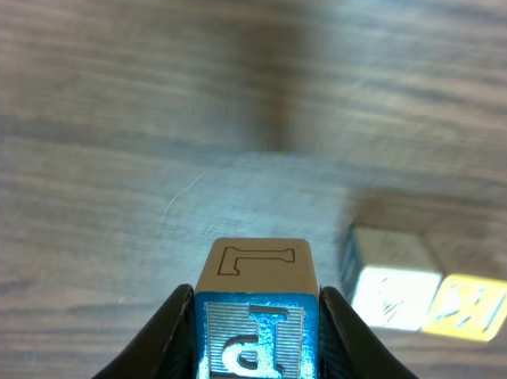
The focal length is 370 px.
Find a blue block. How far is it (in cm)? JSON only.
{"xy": [255, 327], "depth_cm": 8.4}
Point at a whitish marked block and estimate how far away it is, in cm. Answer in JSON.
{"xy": [390, 271], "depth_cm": 14.1}
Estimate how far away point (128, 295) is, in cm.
19.4
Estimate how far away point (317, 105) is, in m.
0.146
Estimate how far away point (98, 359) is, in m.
0.216
